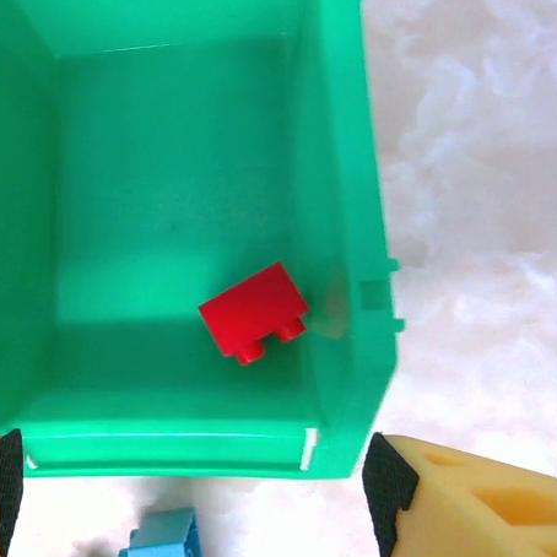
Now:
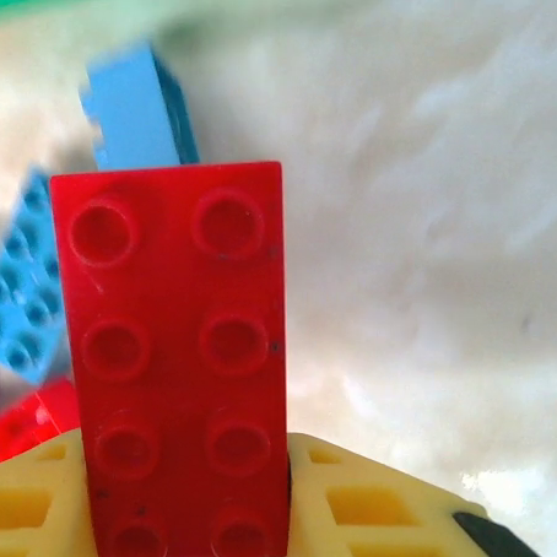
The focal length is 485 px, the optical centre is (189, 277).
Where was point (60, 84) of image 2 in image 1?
[80, 490]
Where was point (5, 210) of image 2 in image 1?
out of view
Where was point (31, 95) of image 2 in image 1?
[51, 494]
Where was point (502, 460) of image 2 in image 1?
out of view
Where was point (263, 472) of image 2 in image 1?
on the gripper
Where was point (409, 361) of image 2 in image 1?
out of view
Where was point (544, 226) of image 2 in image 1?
out of view
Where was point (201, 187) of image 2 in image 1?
moved
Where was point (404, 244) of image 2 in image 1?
out of view
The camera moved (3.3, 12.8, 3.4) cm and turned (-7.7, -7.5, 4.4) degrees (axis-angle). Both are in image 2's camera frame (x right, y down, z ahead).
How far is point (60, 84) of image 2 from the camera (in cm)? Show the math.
In image 1: (80, 490)
Lens distortion: small
Corrected for the turn = (80, 490) rotated by (7.7, 7.5, -4.4) degrees = (162, 418)
Parallax in y = 418 - 84 = 334 px
Pixels from centre = 418 - 277 = 141 px
Depth = (focal length · move down - pixels from centre · move ahead) / parallax = (485 · 12.8 - 141 · 3.4) / 334 = (6208 - 479.4) / 334 = 5728.6 / 334 = 17.2 cm
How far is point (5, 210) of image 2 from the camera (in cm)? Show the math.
In image 1: out of view, so can't triangulate
Depth ≈ 17.7 cm
